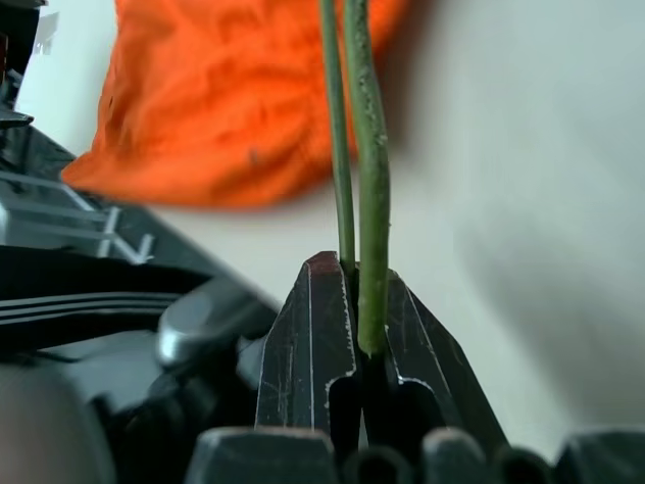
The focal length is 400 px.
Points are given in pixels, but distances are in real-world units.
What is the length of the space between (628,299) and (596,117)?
57 millimetres

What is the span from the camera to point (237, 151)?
0.698ft

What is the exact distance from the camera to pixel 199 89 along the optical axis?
257mm

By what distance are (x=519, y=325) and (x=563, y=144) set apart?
61 millimetres

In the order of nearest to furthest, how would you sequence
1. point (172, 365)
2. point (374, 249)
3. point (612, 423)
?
point (374, 249) < point (612, 423) < point (172, 365)

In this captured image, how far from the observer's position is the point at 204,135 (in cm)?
24.1

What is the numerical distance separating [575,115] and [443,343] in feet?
0.35

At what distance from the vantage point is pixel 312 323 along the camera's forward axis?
0.06m

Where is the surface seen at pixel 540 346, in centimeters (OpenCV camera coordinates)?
(7.0, 3.4, 12.9)

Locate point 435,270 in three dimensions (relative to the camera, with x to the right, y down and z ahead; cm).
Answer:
(4.3, 1.1, 15.4)

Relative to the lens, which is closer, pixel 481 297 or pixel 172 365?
pixel 481 297

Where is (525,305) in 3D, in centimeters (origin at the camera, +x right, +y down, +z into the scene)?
(6.7, 2.1, 13.3)

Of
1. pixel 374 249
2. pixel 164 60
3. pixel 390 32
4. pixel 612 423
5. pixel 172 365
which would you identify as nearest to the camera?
pixel 374 249

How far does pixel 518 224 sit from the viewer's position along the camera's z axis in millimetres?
137

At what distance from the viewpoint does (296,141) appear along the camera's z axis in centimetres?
19.2

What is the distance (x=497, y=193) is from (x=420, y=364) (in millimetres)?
102

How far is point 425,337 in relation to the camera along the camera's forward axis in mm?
64

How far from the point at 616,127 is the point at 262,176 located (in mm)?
148

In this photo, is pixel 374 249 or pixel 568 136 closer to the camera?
pixel 374 249

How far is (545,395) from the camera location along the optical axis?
0.13 meters

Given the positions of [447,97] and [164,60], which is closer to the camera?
[447,97]

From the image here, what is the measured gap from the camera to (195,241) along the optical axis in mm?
254

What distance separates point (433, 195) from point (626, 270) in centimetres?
6.6
